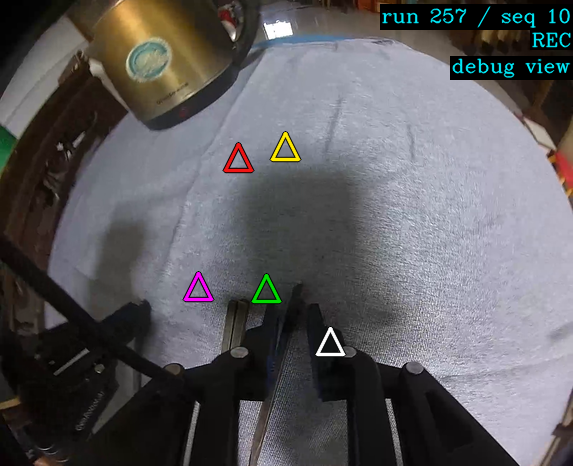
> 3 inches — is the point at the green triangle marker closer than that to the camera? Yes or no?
no
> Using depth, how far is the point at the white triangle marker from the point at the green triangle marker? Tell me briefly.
Straight line: 2.3 inches.
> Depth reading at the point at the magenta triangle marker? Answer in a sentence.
I'd estimate 5.7 inches.
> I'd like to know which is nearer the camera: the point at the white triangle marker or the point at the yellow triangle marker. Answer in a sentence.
The point at the white triangle marker is in front.
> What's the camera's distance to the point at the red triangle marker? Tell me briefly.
Maybe 6.6 inches.
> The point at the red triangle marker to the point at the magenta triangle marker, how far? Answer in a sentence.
They're about 4.2 inches apart.
